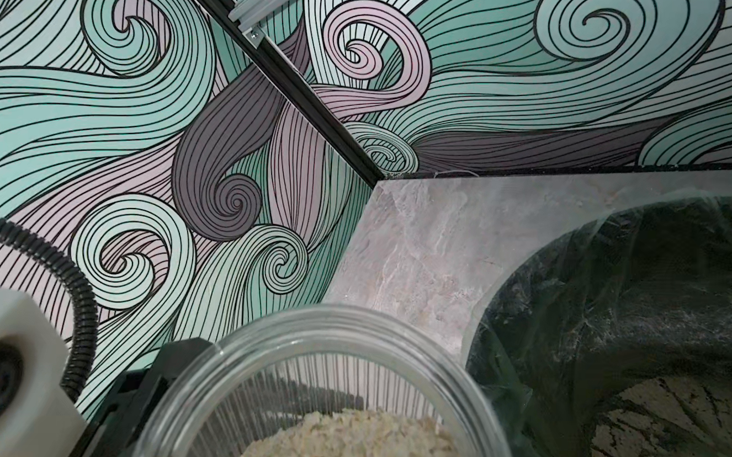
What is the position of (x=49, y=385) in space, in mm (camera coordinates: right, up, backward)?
(-77, -36, -79)

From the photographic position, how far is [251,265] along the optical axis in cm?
67.3

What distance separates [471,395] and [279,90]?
681mm

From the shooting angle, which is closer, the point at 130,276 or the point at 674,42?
the point at 674,42

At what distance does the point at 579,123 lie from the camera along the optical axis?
521 mm

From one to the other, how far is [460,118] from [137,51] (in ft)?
1.617

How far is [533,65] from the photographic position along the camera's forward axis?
48.0 centimetres

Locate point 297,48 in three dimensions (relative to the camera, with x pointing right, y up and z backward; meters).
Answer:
(-0.118, 0.276, -0.621)

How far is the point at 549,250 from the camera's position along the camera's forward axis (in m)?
0.240

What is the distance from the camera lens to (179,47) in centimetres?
55.9

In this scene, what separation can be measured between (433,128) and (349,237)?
293 mm

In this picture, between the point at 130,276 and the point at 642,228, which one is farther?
the point at 130,276

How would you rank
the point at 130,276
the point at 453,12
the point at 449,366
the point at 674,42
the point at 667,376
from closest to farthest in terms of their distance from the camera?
the point at 449,366, the point at 667,376, the point at 674,42, the point at 453,12, the point at 130,276

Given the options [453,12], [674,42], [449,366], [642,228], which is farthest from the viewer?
[453,12]

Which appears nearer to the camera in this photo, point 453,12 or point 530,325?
point 530,325

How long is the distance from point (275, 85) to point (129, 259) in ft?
1.251

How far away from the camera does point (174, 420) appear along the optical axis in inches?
3.26

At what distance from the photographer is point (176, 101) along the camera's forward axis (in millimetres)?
561

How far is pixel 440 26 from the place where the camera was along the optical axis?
0.485 meters

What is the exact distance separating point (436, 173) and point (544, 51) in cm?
30.0

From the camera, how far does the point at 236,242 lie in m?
0.647

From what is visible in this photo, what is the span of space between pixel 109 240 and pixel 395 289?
1.469ft

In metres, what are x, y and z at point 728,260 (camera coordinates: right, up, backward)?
(0.188, -0.017, -0.226)
